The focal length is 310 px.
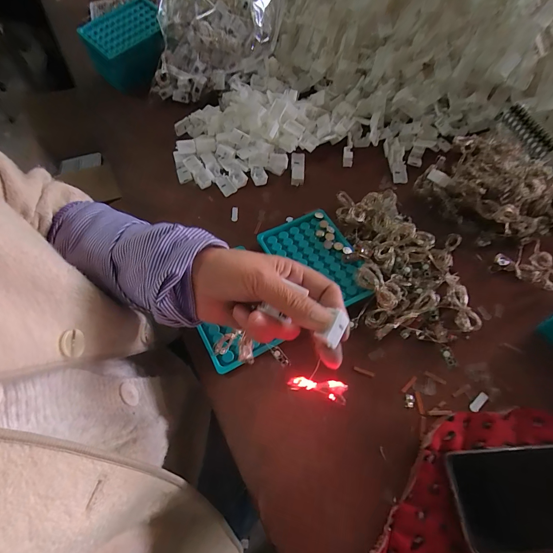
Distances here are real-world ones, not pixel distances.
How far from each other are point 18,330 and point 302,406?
0.820ft

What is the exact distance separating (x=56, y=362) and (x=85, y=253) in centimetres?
10.3

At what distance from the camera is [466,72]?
0.499 meters

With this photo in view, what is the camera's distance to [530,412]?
1.027 ft

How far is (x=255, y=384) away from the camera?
318mm

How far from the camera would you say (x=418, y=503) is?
265 millimetres

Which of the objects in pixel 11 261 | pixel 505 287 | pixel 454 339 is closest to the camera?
pixel 11 261

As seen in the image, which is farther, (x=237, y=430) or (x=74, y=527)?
(x=237, y=430)

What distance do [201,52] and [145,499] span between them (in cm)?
60.2

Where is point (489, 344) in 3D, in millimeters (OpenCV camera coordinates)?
(232, 77, 352)

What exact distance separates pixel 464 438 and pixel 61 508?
328 mm

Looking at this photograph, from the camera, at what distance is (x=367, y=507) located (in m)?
0.266

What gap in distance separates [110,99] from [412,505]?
2.471ft

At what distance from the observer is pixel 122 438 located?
24.8cm

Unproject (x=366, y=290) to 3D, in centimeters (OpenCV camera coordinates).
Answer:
(9.9, 1.8, 35.5)

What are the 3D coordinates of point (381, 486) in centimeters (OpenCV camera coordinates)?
(9.4, 19.1, 27.5)

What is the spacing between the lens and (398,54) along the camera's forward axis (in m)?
0.523

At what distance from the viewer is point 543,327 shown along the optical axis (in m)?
0.356

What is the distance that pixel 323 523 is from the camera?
26.1 cm

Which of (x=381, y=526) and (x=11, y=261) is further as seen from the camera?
(x=381, y=526)

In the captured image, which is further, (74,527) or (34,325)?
(34,325)

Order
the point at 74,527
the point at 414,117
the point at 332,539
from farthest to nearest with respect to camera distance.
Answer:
the point at 414,117 → the point at 332,539 → the point at 74,527

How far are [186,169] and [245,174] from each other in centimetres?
8.8
